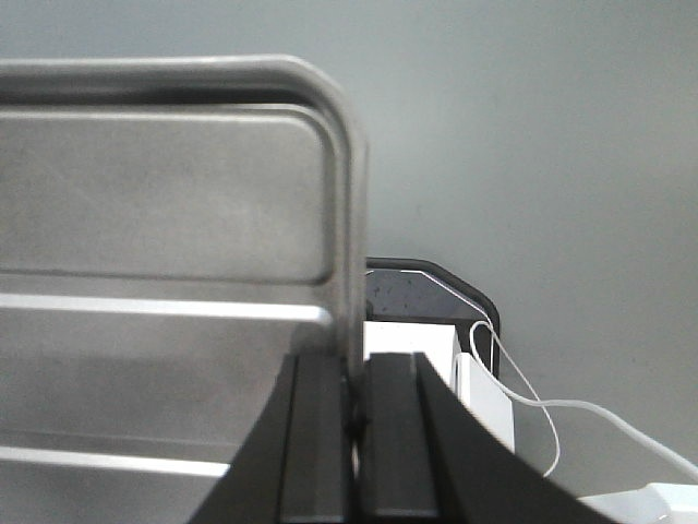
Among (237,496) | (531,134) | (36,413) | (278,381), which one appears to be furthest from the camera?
(531,134)

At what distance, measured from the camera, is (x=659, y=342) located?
3.349 feet

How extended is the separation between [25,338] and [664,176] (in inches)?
42.33

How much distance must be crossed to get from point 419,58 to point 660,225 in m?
0.527

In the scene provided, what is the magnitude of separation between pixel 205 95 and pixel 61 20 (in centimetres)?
184.1

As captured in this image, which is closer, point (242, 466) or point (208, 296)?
point (242, 466)

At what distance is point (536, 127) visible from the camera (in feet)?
3.023

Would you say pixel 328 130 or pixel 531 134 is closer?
pixel 328 130

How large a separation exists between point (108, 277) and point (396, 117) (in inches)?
36.71

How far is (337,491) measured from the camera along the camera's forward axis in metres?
0.079

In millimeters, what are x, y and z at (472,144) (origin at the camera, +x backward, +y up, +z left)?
(-944, 176, -218)

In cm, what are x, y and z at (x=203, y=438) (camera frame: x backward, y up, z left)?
(-14.3, -5.1, 3.8)

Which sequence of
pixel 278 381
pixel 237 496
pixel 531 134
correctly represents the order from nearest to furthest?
pixel 237 496 → pixel 278 381 → pixel 531 134

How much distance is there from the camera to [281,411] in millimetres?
99

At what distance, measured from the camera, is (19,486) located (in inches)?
6.22

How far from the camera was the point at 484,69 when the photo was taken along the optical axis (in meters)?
0.931

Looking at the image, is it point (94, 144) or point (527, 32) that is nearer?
point (94, 144)

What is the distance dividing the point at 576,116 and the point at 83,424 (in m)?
0.950

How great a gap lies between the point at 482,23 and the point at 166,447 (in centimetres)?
97.6

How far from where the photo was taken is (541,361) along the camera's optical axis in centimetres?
102.2

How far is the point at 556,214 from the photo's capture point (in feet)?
3.080

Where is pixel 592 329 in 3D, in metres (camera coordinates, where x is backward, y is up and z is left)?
(-0.973, -0.151, -0.439)

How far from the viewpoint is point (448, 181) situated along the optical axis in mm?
971
